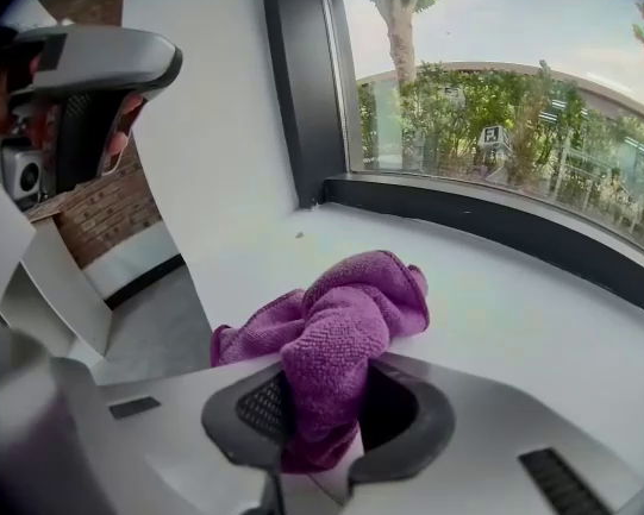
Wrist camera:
camera depth of the spot at pixel (445, 130) = 9.2 inches
lens-to-spot at pixel (274, 105) distance = 10.7 inches
lens-to-spot at pixel (339, 101) distance = 12.1 inches
lens-to-spot at pixel (380, 236) distance = 9.8 inches
deeper object, the spot at pixel (451, 145) vs the spot at pixel (174, 291) = the spot at pixel (174, 291)
3D dist the spot at pixel (339, 101) to the spot at pixel (445, 130) = 8.6 inches
